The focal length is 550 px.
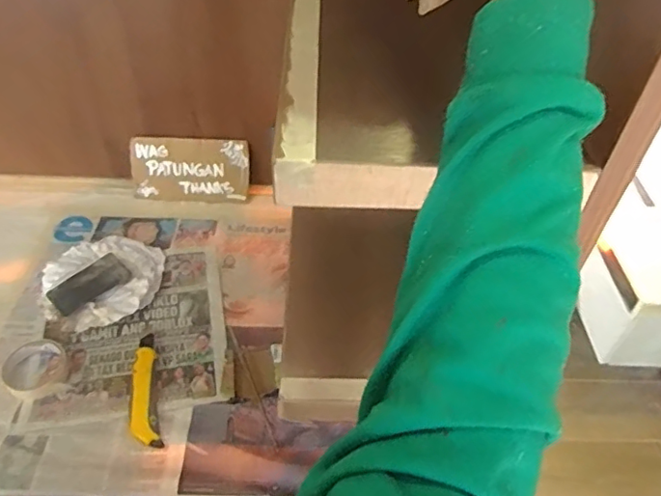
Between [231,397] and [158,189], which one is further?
[158,189]

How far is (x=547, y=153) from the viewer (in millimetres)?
225

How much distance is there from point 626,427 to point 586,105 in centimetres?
181.2

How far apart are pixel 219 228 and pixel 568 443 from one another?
48.14 inches

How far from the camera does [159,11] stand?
896mm

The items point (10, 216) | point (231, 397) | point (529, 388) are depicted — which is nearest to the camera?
point (529, 388)

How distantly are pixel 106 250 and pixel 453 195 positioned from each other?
810mm

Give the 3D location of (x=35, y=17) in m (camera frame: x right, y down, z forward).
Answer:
(-0.490, -0.382, 0.917)

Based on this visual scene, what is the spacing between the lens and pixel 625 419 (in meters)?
1.722

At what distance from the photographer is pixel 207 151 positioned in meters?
1.030

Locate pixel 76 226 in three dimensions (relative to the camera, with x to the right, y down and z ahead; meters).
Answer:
(-0.457, -0.039, 0.994)

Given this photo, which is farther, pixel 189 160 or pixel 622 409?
pixel 622 409

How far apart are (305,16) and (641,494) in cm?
144.3

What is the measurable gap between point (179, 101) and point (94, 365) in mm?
472

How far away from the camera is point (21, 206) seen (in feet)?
3.370

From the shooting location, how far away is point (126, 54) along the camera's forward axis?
0.950 meters

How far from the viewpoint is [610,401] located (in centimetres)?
175.2

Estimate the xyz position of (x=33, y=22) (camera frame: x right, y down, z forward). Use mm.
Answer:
(-498, -378, 925)

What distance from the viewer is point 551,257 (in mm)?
226

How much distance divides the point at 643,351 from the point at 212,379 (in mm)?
1134

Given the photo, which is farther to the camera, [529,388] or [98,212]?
[98,212]

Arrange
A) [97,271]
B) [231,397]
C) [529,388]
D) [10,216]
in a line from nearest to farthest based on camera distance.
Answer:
[529,388] → [231,397] → [97,271] → [10,216]

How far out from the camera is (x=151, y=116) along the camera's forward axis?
1.007 meters
